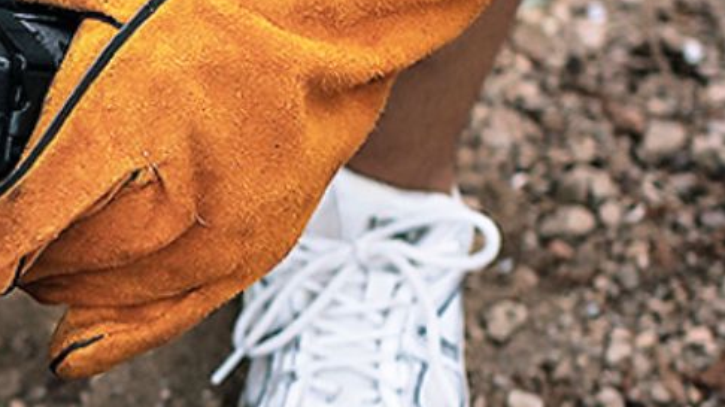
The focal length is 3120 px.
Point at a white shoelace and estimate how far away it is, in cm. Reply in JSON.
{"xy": [348, 304], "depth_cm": 133.3}
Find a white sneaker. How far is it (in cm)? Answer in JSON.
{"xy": [357, 398], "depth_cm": 131.2}
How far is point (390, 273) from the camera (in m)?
1.34
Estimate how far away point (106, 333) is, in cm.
111.7
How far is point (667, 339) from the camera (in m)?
1.41
